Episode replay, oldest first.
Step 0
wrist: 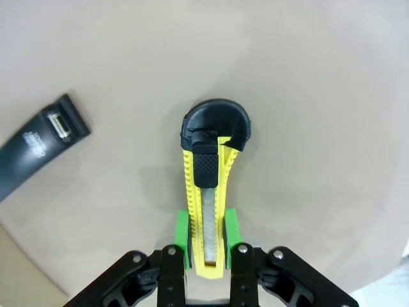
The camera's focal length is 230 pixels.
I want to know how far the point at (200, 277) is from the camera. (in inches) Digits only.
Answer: 8.4
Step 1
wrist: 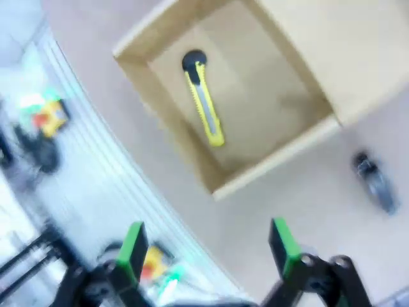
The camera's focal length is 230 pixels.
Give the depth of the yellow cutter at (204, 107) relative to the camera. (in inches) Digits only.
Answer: 13.5
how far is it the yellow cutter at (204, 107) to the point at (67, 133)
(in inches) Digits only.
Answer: 18.9
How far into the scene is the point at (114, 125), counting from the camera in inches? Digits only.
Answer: 15.6
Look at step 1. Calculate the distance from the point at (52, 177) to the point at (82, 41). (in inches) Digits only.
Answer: 20.5
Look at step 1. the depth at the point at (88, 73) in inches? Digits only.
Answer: 15.0
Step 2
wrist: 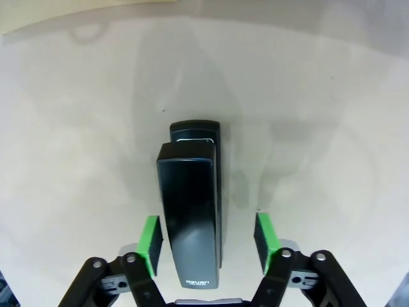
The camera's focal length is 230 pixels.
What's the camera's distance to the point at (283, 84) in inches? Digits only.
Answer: 5.5
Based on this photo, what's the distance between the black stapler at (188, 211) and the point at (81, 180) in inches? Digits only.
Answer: 4.5
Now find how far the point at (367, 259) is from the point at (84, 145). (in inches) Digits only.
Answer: 10.9
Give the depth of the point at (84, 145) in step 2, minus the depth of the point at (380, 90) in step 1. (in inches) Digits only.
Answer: -1.5
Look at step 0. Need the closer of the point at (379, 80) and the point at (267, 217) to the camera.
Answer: point at (379, 80)
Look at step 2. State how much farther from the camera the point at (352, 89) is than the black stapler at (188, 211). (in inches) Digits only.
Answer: 1.1
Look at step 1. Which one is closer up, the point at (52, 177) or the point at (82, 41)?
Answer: point at (82, 41)
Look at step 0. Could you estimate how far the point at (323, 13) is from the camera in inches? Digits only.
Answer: 4.2
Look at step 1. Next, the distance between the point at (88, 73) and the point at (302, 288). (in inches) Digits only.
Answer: 17.8
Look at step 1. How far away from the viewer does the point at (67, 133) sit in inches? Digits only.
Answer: 23.8
